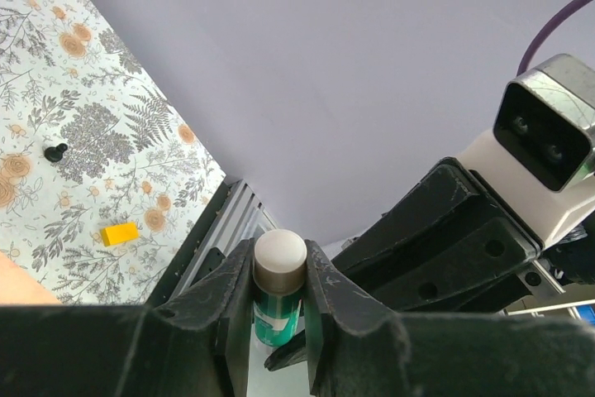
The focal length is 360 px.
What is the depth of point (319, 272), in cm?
10.5
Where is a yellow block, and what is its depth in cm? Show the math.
Pixel: (120, 233)
Endpoints: (101, 238), (137, 229)
Span in the image = sqrt((137 - 101)^2 + (238 - 229)^2) = 37 px
True span: about 5.0 cm
Distance from the camera = focal length * true span / span in the image = 360 * 5.0 / 37 = 48.6 cm
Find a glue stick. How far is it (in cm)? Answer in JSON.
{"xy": [280, 246], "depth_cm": 12.3}
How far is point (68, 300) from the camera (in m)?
0.426
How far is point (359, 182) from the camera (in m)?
0.778
